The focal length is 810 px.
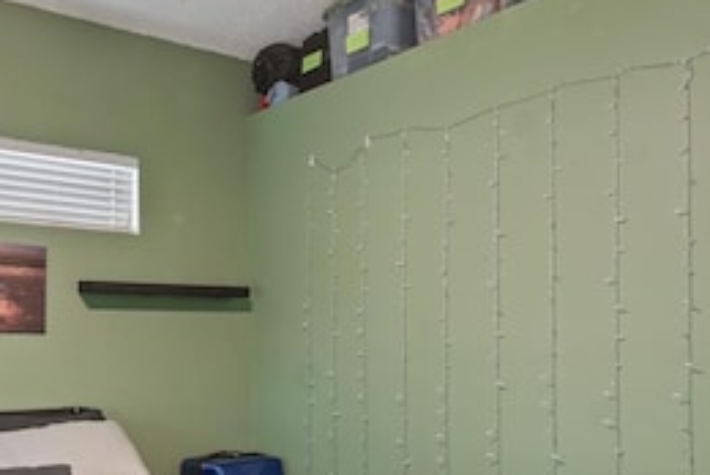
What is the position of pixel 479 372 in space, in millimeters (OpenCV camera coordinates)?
(456, 533, 3256)

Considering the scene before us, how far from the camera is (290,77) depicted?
428 cm

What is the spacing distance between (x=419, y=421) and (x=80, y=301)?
63.3 inches

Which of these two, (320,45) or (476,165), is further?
(320,45)

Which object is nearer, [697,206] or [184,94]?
[697,206]

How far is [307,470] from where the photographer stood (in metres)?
3.90

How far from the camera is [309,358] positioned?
3945mm

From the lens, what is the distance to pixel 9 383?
328 centimetres

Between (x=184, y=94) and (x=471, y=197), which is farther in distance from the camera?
(x=184, y=94)

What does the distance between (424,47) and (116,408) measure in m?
2.07

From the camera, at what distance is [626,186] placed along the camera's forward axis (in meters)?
2.93

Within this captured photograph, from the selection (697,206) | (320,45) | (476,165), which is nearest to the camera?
(697,206)

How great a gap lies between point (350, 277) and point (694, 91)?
153cm

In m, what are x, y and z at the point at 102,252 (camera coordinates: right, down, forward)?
(-1.20, 0.06, 3.72)

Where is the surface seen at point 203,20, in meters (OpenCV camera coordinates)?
(-0.75, -1.02, 3.99)

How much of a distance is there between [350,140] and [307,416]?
131cm

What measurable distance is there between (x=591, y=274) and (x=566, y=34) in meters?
0.83

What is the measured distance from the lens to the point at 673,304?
9.13ft

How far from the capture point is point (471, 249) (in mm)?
3338

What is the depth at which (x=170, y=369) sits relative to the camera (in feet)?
12.8

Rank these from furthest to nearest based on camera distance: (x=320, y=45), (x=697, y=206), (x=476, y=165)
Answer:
(x=320, y=45) > (x=476, y=165) > (x=697, y=206)

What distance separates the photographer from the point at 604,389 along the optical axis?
2.91 m

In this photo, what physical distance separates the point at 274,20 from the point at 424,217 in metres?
1.30
